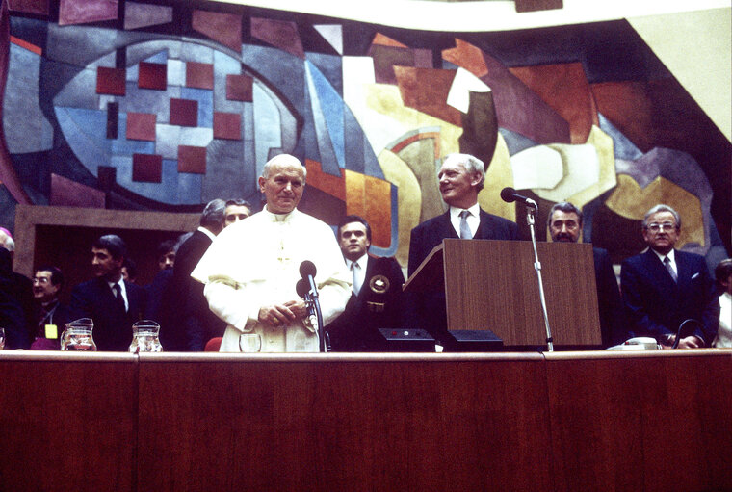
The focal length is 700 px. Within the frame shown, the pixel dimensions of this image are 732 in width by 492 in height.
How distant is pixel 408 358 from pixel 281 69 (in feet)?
17.0

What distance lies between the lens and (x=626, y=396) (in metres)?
2.00

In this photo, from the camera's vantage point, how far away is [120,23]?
6.16 meters

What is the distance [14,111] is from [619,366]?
5319mm

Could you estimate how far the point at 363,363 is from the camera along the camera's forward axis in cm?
183

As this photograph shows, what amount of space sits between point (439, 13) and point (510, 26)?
29.3 inches

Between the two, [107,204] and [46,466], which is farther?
[107,204]

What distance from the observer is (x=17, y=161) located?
5617 mm

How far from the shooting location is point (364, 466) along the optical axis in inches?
69.1

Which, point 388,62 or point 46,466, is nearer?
point 46,466

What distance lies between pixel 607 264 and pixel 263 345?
6.64 ft

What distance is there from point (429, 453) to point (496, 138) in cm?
544

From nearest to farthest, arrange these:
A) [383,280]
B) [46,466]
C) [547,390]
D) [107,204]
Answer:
[46,466] → [547,390] → [383,280] → [107,204]

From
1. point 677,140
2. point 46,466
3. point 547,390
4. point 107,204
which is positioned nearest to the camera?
point 46,466

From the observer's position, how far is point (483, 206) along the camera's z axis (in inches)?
266

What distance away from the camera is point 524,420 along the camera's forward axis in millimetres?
1909

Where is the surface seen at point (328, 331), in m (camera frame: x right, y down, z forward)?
(-0.20, 0.45, 3.68)

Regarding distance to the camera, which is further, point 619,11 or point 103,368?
point 619,11

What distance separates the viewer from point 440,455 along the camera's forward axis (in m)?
1.82

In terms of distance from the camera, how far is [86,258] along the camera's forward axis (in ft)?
19.9

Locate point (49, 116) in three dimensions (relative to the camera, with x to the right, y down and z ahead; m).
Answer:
(-2.62, -1.07, 5.78)

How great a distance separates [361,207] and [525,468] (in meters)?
4.71

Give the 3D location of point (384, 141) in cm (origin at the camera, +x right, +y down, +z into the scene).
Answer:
(18, -101, 668)
